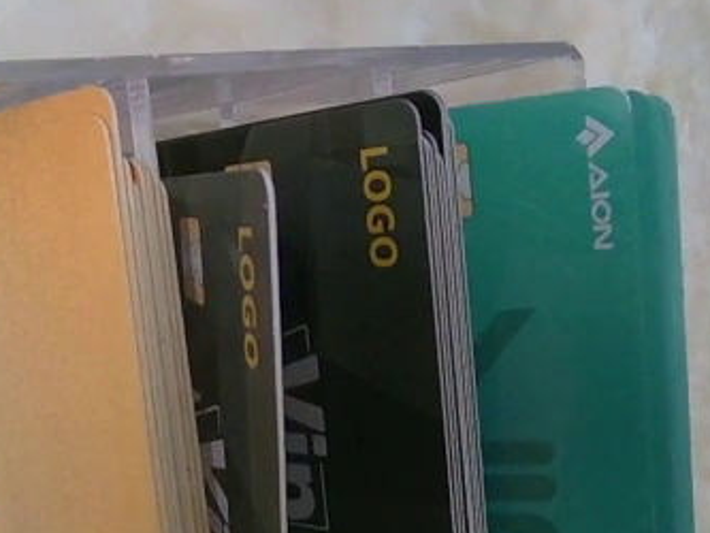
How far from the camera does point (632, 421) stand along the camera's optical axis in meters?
0.124

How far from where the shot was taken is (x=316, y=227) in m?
0.112

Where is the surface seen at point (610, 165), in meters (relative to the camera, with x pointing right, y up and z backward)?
(0.035, 0.014, -0.121)

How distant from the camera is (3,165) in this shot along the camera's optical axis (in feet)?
0.325

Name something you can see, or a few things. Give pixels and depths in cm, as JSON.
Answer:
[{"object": "orange card", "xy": [35, 406], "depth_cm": 10.0}, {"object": "teal card", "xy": [578, 384], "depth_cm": 12.5}, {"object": "dark card marked LOGO", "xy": [248, 406], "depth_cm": 9.4}]

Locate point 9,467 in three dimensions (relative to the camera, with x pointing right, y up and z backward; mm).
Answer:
(-45, -26, -104)

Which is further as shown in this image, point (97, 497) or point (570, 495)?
point (570, 495)

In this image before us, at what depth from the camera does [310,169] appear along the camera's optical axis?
11.1cm

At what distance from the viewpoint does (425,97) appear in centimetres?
10.7

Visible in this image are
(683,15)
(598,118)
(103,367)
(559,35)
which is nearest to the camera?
(103,367)

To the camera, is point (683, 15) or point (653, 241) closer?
point (653, 241)

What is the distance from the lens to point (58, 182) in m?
0.096

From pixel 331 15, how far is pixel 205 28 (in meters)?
0.031

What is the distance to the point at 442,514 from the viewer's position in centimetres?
10.8

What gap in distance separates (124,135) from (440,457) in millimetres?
55

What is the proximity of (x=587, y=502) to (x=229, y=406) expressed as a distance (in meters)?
0.060

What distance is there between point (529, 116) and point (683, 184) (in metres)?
0.154

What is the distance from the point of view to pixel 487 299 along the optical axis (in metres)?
0.126
